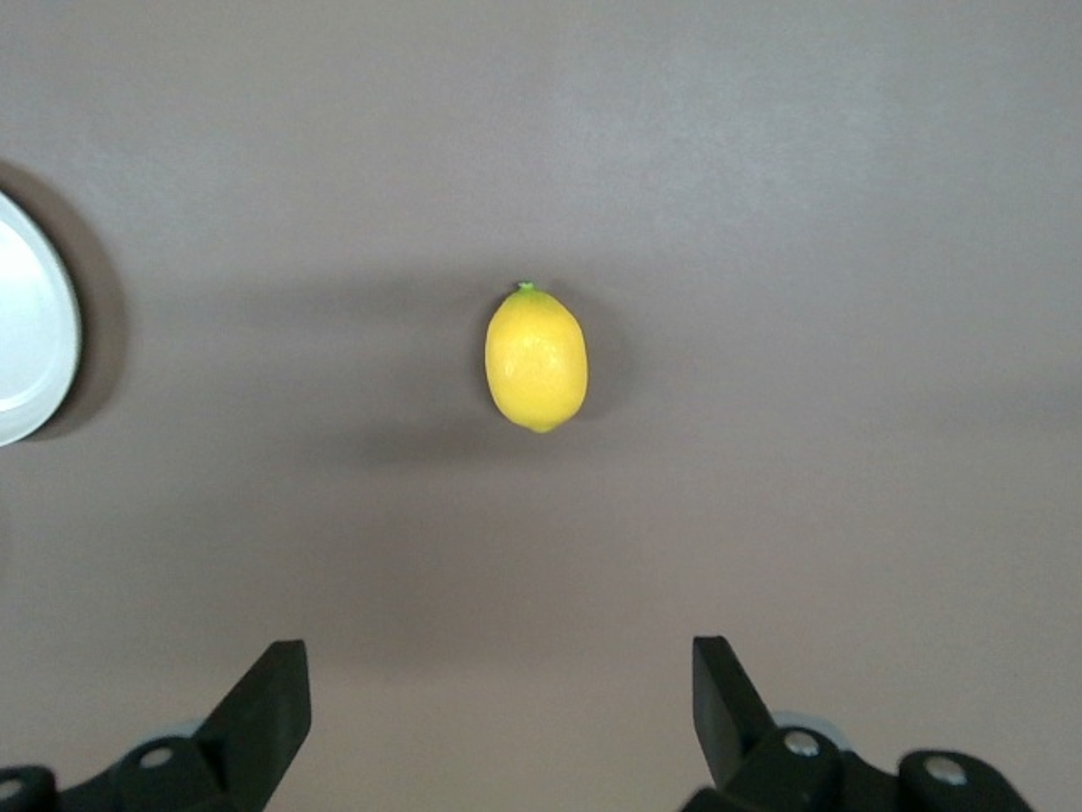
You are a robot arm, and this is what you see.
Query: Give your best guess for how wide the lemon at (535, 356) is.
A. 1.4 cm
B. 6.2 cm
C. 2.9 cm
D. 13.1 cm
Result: B
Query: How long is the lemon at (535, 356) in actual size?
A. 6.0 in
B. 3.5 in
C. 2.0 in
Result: B
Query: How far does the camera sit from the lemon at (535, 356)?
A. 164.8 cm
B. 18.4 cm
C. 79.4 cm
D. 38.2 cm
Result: D
